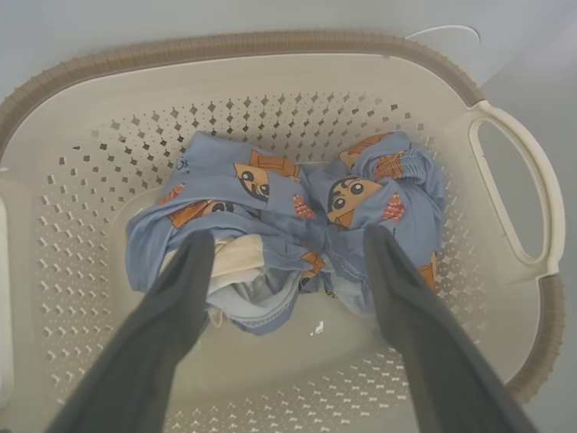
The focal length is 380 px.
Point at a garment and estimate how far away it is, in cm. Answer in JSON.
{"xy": [233, 192], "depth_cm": 25.3}
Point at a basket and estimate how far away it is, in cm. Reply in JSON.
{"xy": [295, 391], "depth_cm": 27.5}
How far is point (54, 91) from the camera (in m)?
0.20
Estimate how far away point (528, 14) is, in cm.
28.0
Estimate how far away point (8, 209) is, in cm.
18.7
